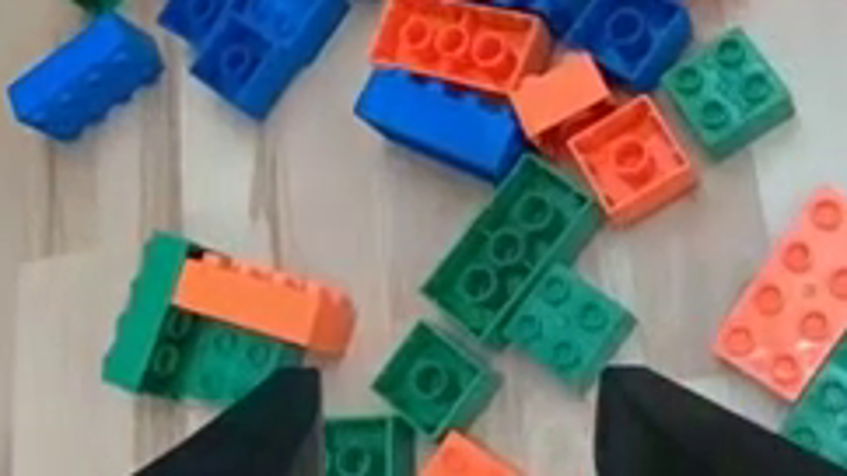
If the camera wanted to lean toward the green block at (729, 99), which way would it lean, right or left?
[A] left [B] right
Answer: [B] right
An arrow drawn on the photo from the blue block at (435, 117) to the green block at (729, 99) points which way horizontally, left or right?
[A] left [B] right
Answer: [B] right
